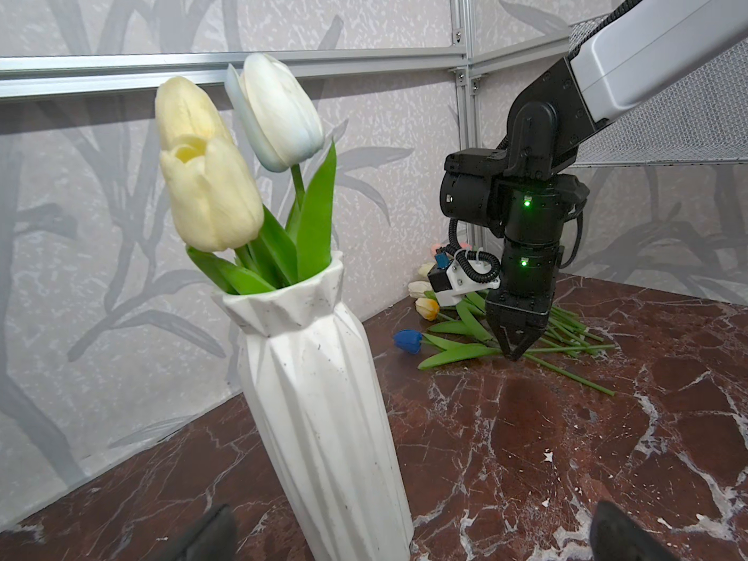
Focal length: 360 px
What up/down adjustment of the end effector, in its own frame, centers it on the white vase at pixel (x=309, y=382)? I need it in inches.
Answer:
down by 1.1 in
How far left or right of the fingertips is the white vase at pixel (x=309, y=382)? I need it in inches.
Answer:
left by 2.1 in
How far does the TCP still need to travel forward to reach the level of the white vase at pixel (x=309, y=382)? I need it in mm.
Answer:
98 mm
